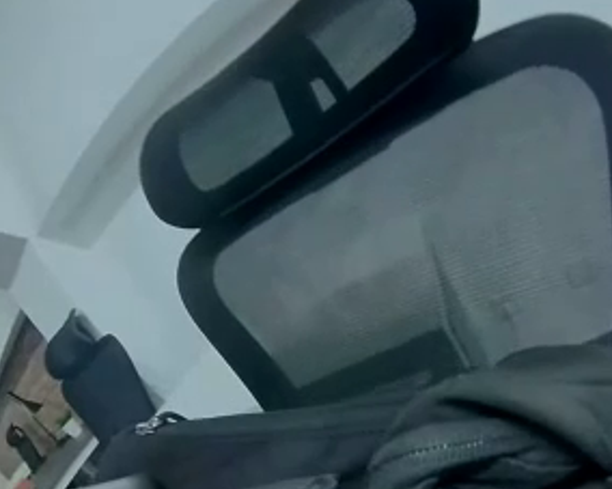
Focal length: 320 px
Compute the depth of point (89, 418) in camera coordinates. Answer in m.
~1.050 meters.
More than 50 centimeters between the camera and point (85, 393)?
Yes.
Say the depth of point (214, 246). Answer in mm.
~387 millimeters.
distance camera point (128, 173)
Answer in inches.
~40.9 inches.
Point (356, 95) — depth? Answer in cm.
~27.7 centimeters.
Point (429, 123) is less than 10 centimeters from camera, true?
No.
